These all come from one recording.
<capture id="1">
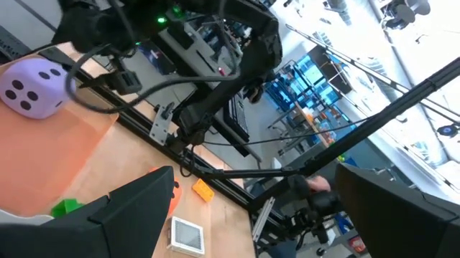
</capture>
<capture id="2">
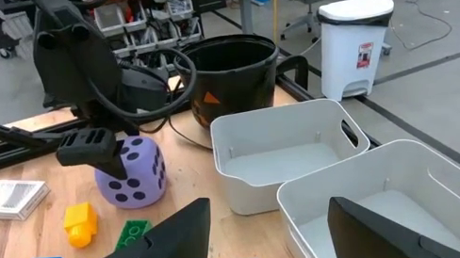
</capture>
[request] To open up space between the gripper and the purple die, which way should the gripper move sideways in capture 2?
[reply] Right
